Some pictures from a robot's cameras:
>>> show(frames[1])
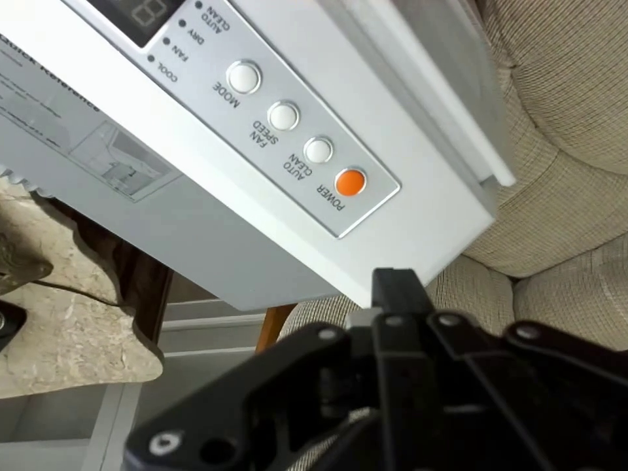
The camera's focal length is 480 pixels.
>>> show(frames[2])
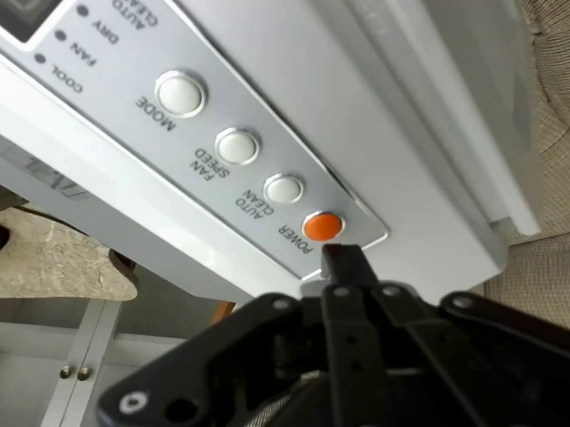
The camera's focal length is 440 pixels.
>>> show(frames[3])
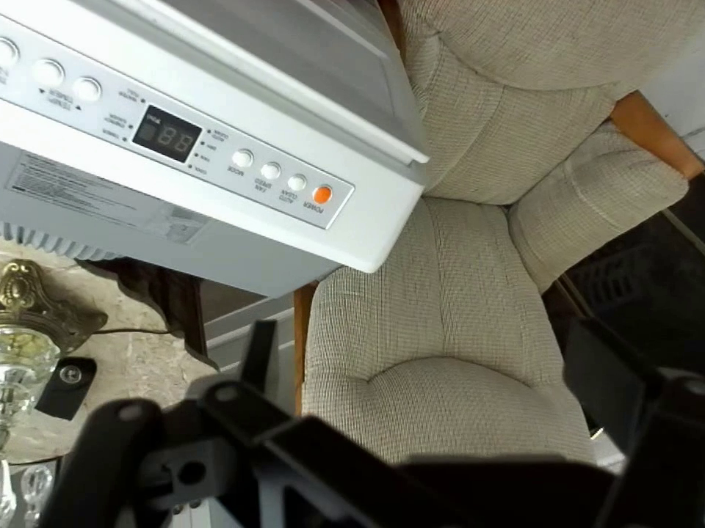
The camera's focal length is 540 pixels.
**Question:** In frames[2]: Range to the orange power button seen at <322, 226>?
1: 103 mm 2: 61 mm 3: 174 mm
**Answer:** 3: 174 mm

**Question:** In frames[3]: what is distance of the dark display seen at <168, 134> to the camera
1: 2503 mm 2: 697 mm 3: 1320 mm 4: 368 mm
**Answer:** 4: 368 mm

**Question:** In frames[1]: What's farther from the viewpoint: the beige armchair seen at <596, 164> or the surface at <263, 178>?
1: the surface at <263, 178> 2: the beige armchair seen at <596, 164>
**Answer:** 2: the beige armchair seen at <596, 164>

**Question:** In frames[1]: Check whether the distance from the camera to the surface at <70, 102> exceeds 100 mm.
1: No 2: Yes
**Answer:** 2: Yes

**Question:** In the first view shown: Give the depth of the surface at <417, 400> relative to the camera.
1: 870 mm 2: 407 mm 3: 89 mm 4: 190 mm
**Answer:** 3: 89 mm

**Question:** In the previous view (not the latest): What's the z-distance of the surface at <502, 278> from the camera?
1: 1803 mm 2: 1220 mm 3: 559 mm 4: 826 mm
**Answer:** 4: 826 mm

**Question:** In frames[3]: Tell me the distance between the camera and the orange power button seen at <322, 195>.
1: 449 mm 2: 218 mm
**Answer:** 1: 449 mm

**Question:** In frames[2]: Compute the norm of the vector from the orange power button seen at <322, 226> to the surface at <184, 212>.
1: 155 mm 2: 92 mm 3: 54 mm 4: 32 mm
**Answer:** 3: 54 mm

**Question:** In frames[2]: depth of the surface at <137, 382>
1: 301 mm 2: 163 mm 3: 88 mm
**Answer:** 3: 88 mm

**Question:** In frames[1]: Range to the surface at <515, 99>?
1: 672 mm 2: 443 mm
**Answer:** 1: 672 mm

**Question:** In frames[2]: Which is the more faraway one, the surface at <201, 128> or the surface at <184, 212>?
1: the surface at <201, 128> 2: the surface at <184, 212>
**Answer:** 2: the surface at <184, 212>

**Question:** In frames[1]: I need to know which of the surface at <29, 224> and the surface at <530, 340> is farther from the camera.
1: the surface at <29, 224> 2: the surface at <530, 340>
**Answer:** 1: the surface at <29, 224>

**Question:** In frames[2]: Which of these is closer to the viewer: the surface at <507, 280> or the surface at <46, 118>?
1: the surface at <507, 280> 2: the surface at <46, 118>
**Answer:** 2: the surface at <46, 118>

